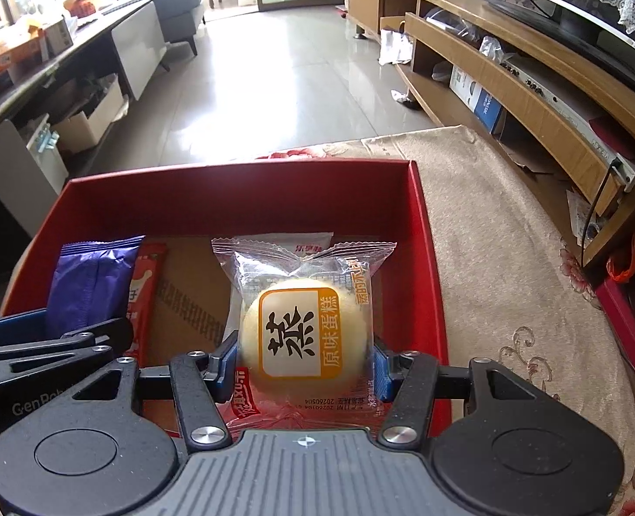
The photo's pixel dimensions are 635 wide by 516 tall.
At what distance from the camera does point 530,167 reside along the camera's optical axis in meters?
0.52

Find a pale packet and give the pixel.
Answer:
(290, 242)

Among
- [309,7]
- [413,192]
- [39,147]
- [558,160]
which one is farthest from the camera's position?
[309,7]

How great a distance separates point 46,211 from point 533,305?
65.6 cm

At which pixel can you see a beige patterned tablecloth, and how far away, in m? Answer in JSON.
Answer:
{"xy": [503, 249], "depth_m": 0.233}

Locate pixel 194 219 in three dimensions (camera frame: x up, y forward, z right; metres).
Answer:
(0.030, 0.239, -0.095)

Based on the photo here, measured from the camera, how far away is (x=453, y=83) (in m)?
0.69

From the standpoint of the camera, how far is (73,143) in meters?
0.59

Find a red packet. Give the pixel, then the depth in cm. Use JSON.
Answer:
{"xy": [144, 292], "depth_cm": 21.6}

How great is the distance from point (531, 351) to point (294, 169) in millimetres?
207

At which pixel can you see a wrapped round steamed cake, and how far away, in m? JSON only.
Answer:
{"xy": [303, 327], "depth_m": 0.108}

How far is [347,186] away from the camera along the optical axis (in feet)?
0.69

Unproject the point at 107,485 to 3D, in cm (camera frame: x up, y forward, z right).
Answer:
(-3.7, 3.5, -3.4)

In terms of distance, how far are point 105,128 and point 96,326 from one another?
0.80 m

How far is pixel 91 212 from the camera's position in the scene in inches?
9.06

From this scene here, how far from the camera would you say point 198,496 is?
38mm

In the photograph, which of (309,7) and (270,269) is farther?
(309,7)

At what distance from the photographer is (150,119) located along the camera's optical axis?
0.93m

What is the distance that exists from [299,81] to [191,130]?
0.42 m

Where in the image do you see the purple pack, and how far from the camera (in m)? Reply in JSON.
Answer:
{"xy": [89, 281], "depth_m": 0.156}

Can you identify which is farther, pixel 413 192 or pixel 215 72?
pixel 215 72

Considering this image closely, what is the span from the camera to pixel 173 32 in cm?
112.7
